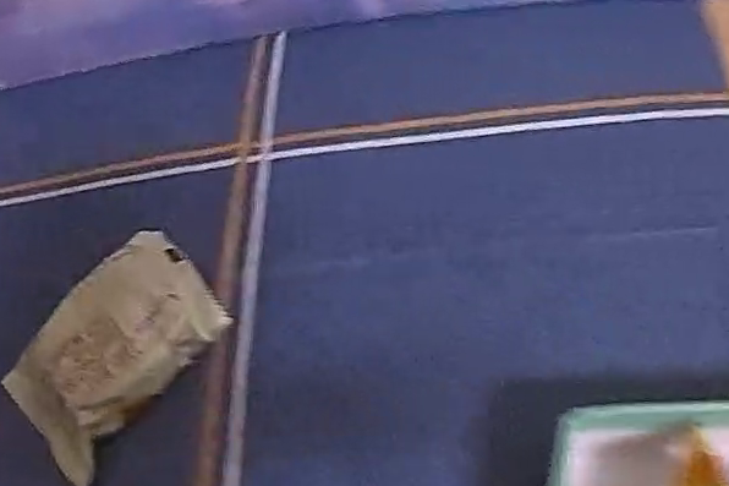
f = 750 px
(1) I need the length of the white snack packet seen at (140, 317).
[1] 6 cm
[2] 9 cm
Solution: 2
